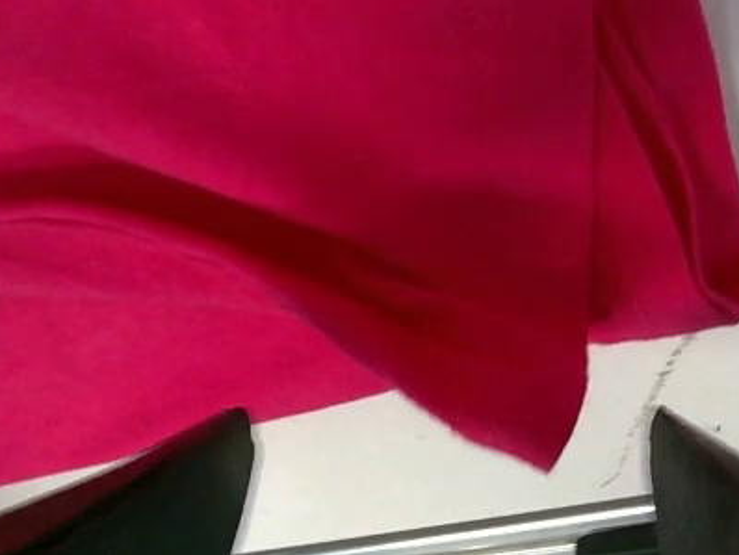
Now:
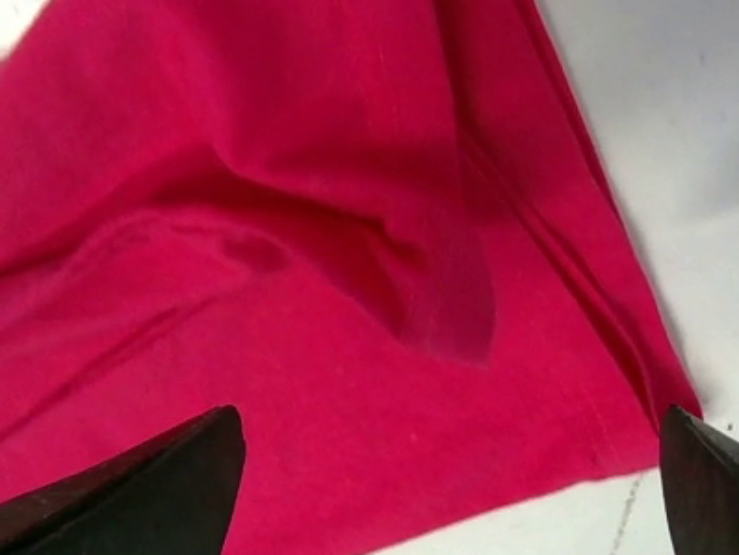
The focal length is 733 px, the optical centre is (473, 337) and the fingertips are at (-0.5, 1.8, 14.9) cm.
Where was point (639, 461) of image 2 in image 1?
[684, 325]
